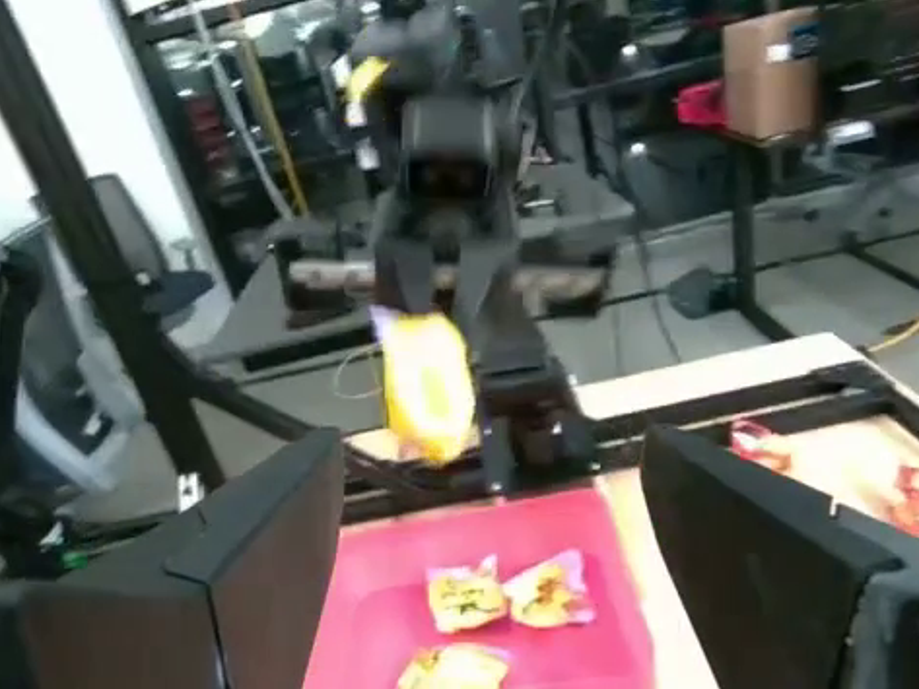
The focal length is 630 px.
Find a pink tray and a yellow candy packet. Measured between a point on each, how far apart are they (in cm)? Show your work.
Pink tray: pixel (591, 656), depth ≈ 48.2 cm
Yellow candy packet: pixel (426, 383), depth ≈ 26.7 cm
Offset in the image plane ≈ 25.5 cm
Depth offset = 48.2 - 26.7 = 21.5 cm
Distance = √(offset in the image plane² + depth offset²) = √(25.5² + 21.5²) = 33.4 cm
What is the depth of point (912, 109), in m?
1.948
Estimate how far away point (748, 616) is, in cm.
7.6
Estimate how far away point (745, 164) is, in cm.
238.1
